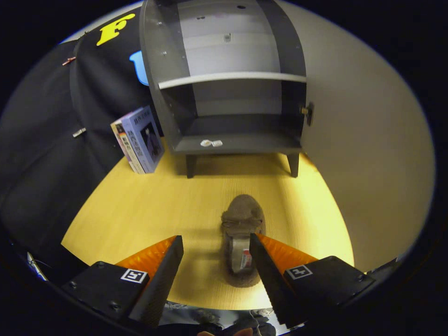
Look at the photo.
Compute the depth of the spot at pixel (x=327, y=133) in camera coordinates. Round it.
I'd estimate 9 inches.
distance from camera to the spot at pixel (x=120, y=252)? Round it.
About 10 inches.
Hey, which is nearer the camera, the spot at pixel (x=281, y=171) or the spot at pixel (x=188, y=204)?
The spot at pixel (x=188, y=204) is closer.
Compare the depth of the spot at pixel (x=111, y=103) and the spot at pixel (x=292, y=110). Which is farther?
The spot at pixel (x=111, y=103), it's more distant.
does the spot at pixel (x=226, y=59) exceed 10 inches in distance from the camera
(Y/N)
Y
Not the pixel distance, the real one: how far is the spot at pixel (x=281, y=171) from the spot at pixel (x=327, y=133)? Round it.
Approximately 9 inches.
